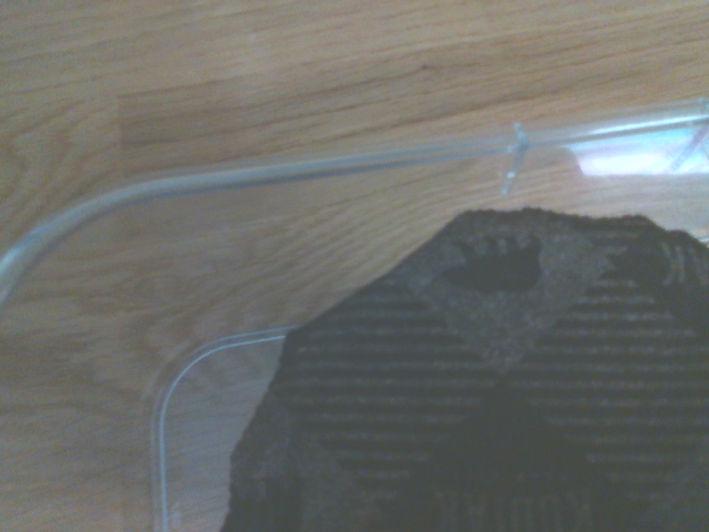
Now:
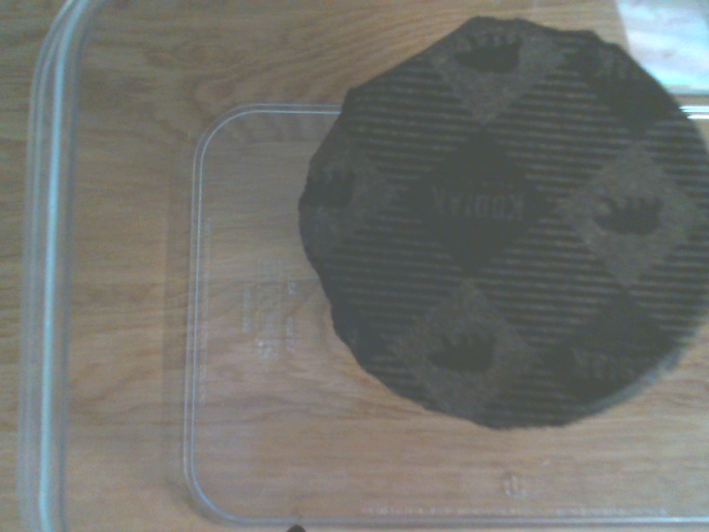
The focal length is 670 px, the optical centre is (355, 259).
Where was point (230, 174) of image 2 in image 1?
[202, 435]
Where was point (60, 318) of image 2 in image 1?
out of view
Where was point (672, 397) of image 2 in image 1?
out of view
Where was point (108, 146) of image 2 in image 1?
[37, 428]
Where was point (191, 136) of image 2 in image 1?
[144, 395]
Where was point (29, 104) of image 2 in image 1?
out of view
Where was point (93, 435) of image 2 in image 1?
out of view
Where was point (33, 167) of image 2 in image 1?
out of view
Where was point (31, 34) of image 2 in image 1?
out of view
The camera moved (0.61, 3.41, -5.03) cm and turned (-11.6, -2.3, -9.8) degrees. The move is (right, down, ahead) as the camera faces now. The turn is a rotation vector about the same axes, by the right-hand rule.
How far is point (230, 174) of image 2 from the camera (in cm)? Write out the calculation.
In image 1: (202, 435)
Lens distortion: small
Without the rotation = (202, 435) rotated by (11.6, 2.3, 9.8) degrees = (219, 270)
Shift in y = 270 - 174 = 96 px
Pixels from centre = 270 - 259 = 11 px
Depth = (focal length × move down - pixels from centre × move ahead) / shift = (670 × 3.41 - 11 × (-5.03)) / 96 = (2284.7 - (-55.33)) / 96 = 2340.03 / 96 = 24.4 cm
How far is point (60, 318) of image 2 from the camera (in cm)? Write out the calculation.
In image 1: out of view, so can't triangulate
Depth by eye ≈ 24.0 cm
